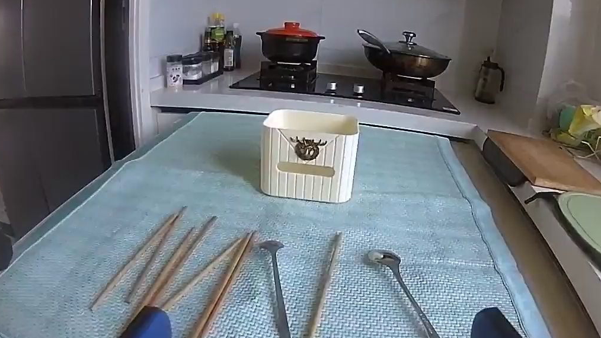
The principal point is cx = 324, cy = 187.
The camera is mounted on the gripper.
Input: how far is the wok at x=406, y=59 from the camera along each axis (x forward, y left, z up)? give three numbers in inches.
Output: 43.3, -11.0, 18.1
